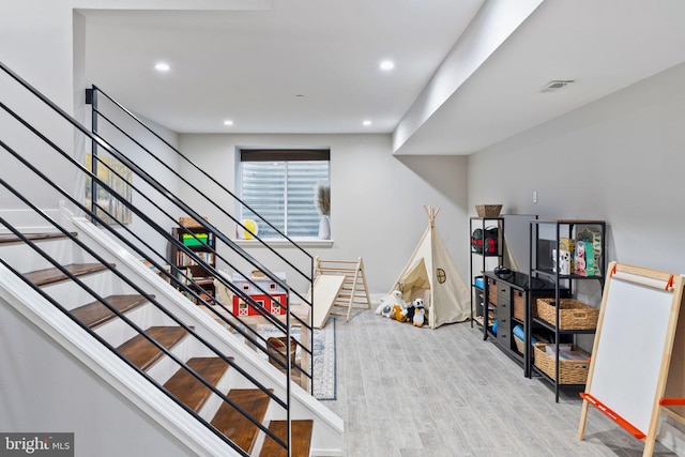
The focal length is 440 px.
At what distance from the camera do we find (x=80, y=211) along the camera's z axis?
106 inches

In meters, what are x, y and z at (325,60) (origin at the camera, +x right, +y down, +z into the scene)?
(-0.13, -1.31, 3.40)

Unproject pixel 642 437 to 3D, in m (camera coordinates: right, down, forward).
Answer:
(1.56, 1.08, 2.26)

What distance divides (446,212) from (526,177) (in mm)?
2124

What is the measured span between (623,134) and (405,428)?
2478 mm

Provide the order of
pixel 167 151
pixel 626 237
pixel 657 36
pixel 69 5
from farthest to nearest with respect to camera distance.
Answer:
1. pixel 167 151
2. pixel 626 237
3. pixel 69 5
4. pixel 657 36

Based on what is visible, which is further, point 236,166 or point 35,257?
point 236,166

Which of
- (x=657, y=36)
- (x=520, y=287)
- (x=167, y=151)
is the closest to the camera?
(x=657, y=36)

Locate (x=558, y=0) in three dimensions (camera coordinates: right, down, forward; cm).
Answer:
(85, -90, 171)

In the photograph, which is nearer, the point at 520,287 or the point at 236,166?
the point at 520,287

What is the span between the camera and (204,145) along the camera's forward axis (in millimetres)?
6551

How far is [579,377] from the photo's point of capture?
124 inches

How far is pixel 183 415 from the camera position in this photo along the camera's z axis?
1.50 m

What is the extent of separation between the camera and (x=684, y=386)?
231 cm

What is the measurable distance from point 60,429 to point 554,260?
11.4 ft

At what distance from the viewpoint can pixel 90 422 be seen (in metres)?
1.48

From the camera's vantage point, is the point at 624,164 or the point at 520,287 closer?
the point at 624,164

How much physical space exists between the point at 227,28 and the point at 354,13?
86 centimetres

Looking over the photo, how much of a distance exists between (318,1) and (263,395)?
85.0 inches

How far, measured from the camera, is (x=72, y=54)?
2.56 m

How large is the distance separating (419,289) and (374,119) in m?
2.35

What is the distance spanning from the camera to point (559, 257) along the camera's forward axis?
10.7 feet

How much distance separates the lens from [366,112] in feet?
16.9
